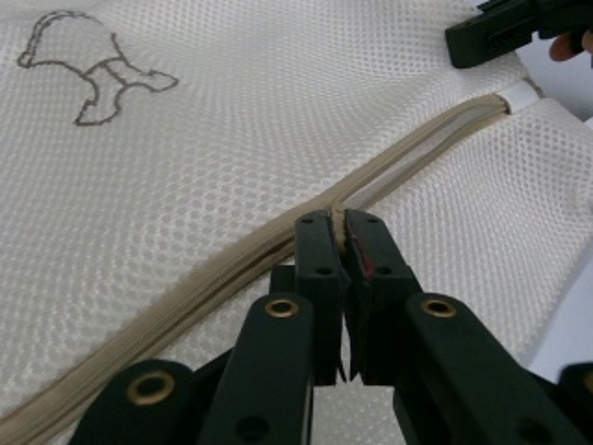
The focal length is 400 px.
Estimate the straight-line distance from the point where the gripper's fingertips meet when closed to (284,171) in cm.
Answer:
4.4

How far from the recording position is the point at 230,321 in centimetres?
11.5

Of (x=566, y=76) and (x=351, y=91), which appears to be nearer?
(x=351, y=91)

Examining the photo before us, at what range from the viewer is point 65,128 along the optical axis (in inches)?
6.82

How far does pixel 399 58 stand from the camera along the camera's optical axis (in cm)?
23.3

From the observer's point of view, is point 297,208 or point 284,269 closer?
point 284,269

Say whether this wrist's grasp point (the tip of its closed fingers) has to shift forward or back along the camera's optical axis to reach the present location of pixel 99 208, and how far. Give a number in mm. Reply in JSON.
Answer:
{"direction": "forward", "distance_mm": 26}

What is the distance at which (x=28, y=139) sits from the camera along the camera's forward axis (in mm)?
167

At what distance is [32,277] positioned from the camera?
0.12 metres

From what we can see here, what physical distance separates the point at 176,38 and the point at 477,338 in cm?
22.2

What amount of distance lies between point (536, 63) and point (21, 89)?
34.9 cm

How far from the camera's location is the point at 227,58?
0.22 metres

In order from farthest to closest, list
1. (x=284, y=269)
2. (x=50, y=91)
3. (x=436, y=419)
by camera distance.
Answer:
(x=50, y=91), (x=284, y=269), (x=436, y=419)

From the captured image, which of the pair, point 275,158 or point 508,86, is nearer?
point 275,158

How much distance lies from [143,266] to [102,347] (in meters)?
0.02

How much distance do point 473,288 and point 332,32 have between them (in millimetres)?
167

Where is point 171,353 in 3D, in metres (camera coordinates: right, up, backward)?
(-0.033, -0.035, -0.107)

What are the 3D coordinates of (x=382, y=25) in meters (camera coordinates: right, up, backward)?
(0.050, 0.115, -0.234)

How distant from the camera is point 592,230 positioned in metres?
0.20

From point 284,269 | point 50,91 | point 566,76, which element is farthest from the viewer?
point 566,76

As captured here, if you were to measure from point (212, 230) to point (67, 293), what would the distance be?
42 millimetres

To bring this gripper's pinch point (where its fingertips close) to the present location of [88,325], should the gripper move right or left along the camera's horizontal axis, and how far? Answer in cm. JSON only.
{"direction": "left", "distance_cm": 6.2}

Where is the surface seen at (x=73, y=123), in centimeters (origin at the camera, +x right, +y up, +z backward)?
(-9.8, 4.3, -17.5)

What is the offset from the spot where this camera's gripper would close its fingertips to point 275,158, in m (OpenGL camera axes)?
(-0.018, 0.032, -0.043)

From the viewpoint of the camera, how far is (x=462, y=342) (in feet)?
0.20

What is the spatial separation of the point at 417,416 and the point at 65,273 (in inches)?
3.98

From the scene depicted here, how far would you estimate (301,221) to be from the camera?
0.335 feet
